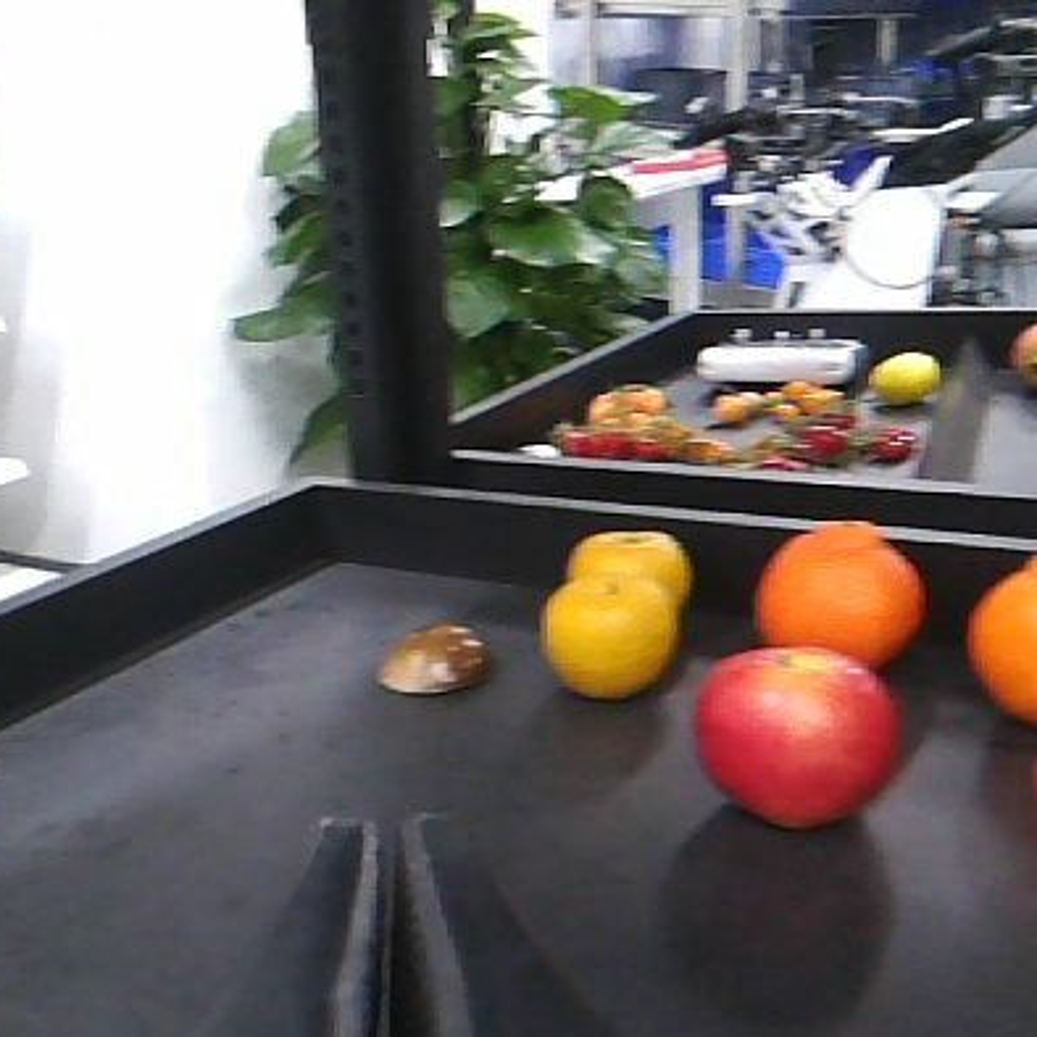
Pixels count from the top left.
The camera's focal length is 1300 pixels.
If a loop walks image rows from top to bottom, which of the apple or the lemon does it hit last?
the apple
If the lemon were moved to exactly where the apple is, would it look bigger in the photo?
yes
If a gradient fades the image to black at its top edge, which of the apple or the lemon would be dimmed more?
the lemon
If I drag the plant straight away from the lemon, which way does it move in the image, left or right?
left
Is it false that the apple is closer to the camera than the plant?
no
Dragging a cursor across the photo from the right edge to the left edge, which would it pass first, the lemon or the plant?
the lemon
